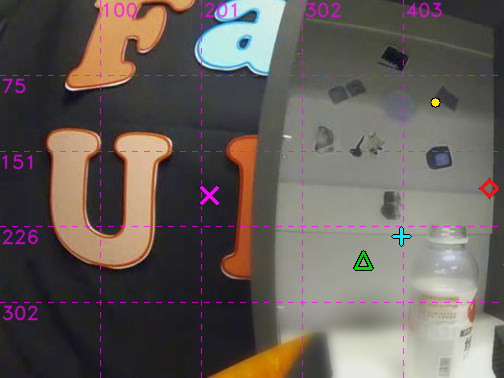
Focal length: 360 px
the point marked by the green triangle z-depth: 478 millimeters
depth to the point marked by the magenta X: 653 millimeters
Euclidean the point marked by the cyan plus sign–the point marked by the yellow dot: 254 millimeters
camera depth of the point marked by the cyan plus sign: 472 millimeters
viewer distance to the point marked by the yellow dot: 495 millimeters
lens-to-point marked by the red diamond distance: 470 millimeters
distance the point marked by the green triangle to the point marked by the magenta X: 312 millimeters
